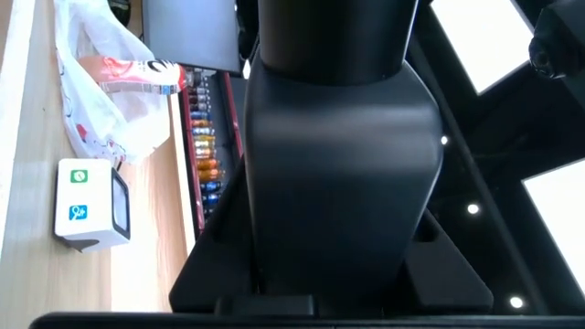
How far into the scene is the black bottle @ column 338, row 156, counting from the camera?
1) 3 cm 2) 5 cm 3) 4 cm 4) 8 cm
2
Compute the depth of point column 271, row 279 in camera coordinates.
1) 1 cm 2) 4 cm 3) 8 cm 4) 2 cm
3
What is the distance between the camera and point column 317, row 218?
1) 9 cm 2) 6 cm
2
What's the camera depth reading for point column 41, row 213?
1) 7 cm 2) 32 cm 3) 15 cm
2
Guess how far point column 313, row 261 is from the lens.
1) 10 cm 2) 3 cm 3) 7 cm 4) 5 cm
3
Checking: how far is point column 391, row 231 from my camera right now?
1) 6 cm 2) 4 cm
1
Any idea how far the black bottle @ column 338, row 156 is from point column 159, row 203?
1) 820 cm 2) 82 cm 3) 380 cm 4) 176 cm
2
